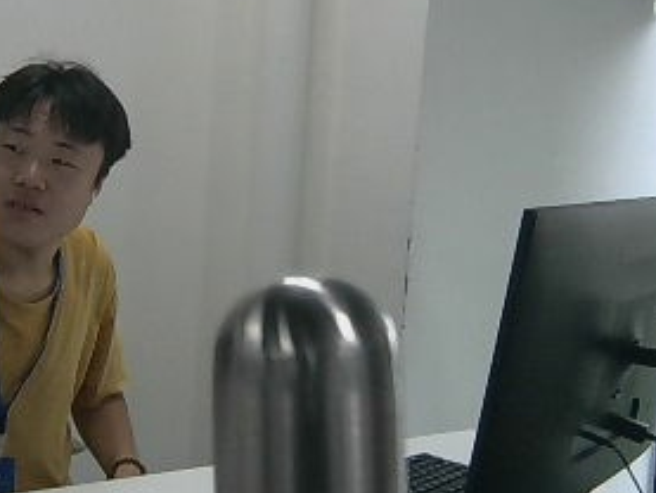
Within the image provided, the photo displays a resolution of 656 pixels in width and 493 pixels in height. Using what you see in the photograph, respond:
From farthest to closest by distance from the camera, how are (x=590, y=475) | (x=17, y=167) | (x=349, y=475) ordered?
(x=17, y=167)
(x=590, y=475)
(x=349, y=475)

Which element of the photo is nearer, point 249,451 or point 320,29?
point 249,451

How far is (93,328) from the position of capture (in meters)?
1.663

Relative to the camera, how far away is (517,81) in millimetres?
2571

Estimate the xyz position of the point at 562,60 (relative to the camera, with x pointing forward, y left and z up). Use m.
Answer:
(2.654, -0.555, 0.443)

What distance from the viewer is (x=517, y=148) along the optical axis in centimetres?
260.2

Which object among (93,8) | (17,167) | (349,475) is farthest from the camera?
(93,8)

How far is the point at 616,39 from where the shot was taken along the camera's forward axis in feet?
9.053

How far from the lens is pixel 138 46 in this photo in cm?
271.0

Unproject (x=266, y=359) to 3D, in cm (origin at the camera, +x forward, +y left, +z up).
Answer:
(14.4, 0.8, -1.5)

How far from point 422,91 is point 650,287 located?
123.6cm

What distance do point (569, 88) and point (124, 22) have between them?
3.589 feet

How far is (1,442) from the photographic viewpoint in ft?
4.985

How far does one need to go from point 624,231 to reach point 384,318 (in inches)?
40.46

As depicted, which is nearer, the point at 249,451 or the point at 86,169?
the point at 249,451

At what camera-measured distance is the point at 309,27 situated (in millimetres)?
2637

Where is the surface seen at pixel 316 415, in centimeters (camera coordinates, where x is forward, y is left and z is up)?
(14.1, 0.2, -2.1)

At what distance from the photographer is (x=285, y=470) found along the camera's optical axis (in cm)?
14.0

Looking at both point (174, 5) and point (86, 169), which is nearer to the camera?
point (86, 169)

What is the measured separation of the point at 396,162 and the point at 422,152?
0.212 ft

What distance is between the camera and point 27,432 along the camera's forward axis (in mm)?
1545

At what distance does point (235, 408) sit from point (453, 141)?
2367 millimetres

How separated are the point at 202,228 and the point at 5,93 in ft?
4.919
